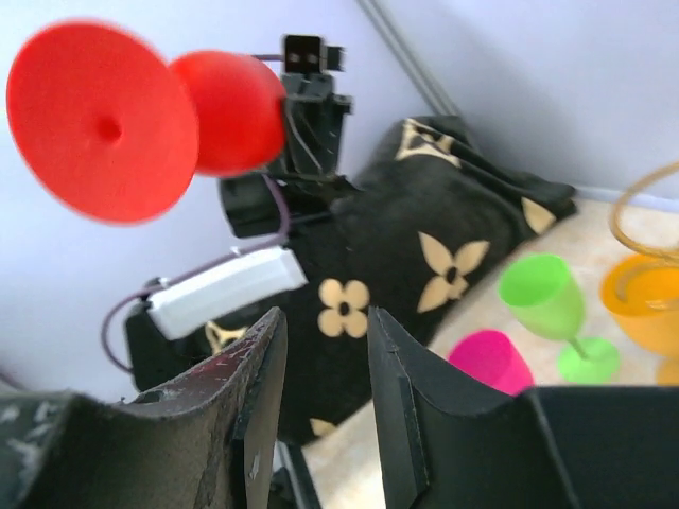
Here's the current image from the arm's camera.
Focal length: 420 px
1. Find out if the point at (158, 144) is farther than 7cm from the camera
Yes.
2. Depth-wise, the point at (309, 448) or the point at (481, 371): which comes first?
The point at (481, 371).
3. Where along the depth axis is the point at (405, 86), counting from the camera?
About 87cm.
4. Taking depth into account, what's the distance between the point at (309, 448) and the point at (158, 144)?
About 74cm.
5. Can you tell me which is farther away, the point at (429, 67) or the point at (615, 105)?
The point at (429, 67).
6. Along the viewing direction, how far away is the point at (271, 230)?
About 45cm.
